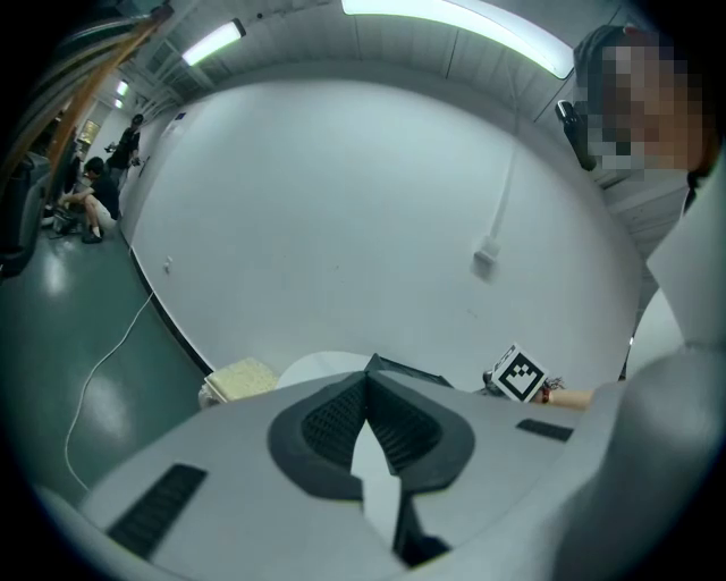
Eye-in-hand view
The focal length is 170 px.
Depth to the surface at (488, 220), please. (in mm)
About 644 mm from the camera.
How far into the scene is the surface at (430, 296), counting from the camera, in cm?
About 66.2 cm from the camera.
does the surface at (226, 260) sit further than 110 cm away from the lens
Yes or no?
no
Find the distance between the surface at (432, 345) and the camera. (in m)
Roughly 0.655 m.
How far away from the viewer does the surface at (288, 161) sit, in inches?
The depth is 29.3 in.
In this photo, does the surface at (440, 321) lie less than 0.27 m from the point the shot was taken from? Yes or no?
no
